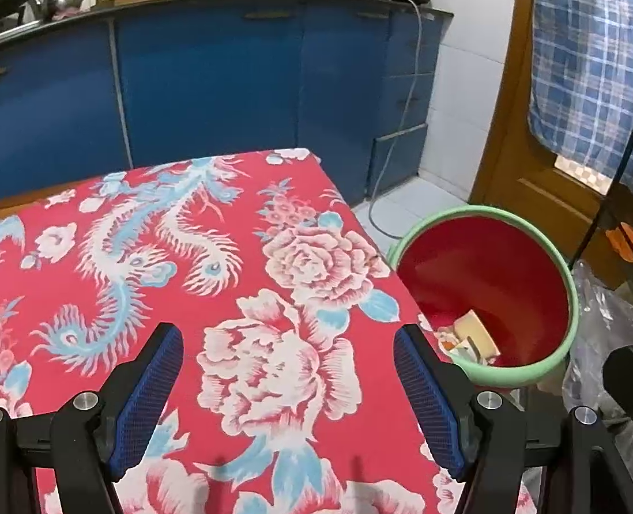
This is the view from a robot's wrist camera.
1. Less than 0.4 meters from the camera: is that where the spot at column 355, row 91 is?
no
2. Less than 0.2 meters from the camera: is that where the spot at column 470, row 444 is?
yes
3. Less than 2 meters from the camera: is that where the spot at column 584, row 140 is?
yes
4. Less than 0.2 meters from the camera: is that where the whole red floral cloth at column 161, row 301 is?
no
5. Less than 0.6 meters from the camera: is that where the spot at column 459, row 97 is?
no
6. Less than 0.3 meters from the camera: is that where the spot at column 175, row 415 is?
yes
